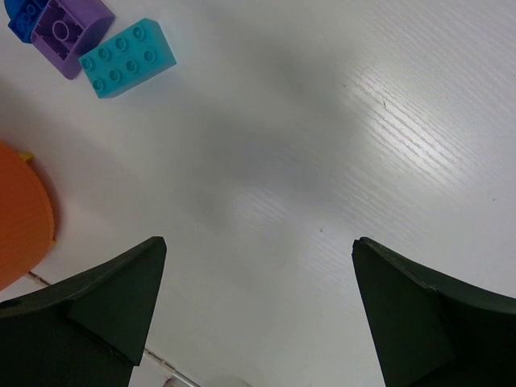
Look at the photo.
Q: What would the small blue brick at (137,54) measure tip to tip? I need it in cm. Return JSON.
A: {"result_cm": 6.6}
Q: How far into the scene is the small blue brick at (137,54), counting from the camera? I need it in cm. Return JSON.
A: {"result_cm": 22.4}
